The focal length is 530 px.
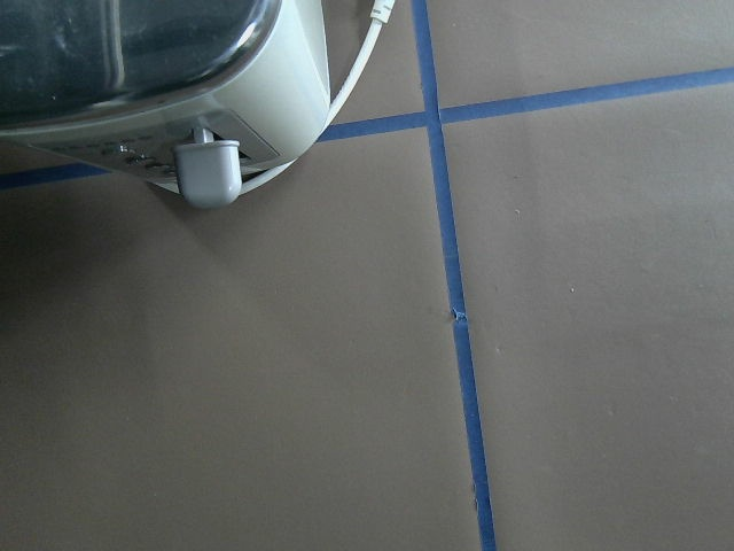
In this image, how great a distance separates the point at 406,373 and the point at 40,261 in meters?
0.263

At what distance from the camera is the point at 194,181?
0.224 m

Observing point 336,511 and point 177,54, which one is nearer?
point 177,54

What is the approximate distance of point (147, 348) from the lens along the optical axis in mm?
366

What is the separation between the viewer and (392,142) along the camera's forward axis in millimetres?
355

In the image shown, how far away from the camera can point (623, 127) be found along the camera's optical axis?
349 mm

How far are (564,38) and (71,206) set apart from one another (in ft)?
1.144

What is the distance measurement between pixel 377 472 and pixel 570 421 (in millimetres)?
134

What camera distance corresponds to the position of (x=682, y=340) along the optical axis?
0.353 metres

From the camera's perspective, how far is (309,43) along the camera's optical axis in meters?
0.248

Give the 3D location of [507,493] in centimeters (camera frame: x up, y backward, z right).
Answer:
(-14.5, -36.1, 9.5)

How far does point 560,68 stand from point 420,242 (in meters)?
0.146

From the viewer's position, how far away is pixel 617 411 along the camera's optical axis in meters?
0.356

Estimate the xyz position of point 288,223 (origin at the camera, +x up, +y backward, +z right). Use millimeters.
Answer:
(37, -360, -53)

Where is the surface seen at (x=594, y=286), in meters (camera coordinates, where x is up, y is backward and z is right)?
(-0.005, -0.354, 0.151)

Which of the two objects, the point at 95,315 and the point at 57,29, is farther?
the point at 95,315

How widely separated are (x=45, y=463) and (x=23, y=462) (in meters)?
0.016

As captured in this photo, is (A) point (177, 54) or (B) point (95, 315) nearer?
(A) point (177, 54)

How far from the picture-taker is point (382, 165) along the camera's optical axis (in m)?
0.356

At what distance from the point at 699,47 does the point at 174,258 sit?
37.3 centimetres

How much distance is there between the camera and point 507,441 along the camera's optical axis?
14.17 inches
